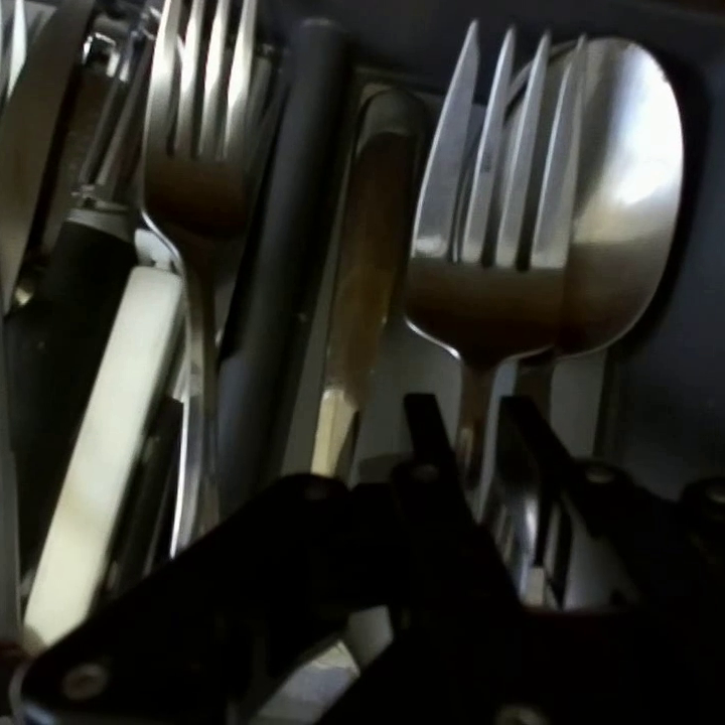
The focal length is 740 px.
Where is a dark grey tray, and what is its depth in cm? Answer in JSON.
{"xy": [701, 332], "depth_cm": 17.9}
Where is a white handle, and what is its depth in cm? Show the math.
Location: (107, 454)
Endpoints: (73, 450), (133, 470)
Span in pixels = √((133 - 73)² + (470 - 450)²) = 63 px
Physical span ≈ 1.5 cm
Depth = focal length · physical span / span in pixels = 740 · 1.5 / 63 = 17.6 cm
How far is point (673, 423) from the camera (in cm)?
18.3
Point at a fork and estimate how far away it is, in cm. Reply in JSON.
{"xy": [489, 303], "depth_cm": 18.3}
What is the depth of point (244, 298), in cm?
18.9
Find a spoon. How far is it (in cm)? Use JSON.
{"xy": [630, 202], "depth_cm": 18.6}
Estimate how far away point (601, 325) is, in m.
0.19
